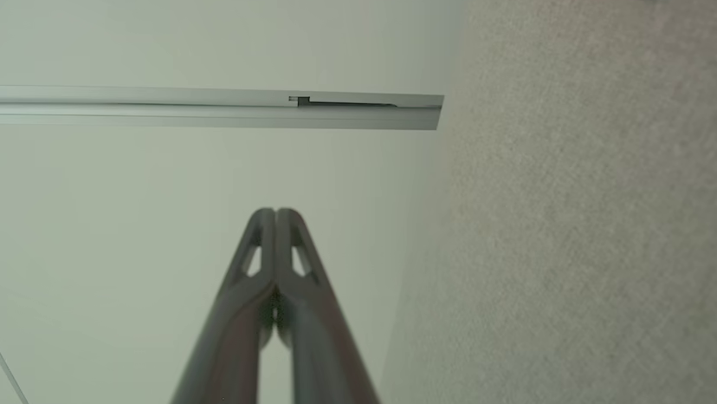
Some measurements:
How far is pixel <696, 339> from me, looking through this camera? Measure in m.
0.159 meters
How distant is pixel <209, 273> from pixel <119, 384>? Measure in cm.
54.1 centimeters
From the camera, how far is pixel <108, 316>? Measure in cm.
94.6 centimeters
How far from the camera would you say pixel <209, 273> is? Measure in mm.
903 millimeters
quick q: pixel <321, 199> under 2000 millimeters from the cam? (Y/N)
Y
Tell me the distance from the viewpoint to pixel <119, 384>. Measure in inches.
43.7 inches
